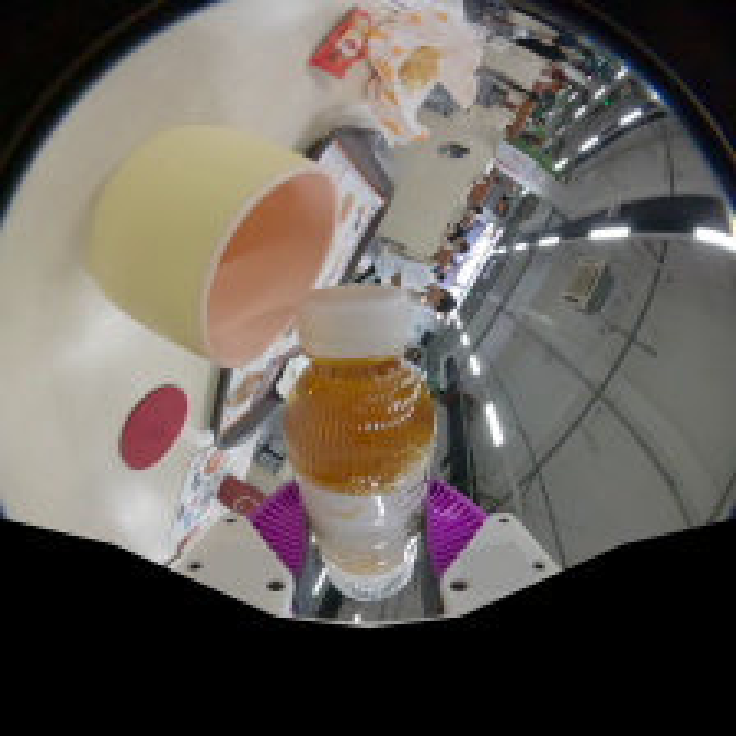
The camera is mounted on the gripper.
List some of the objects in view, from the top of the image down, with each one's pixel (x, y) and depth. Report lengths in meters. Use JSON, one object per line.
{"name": "black tray", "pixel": [369, 149], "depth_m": 0.225}
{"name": "pale yellow cup", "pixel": [211, 238], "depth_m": 0.059}
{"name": "red round coaster", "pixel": [152, 428], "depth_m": 0.188}

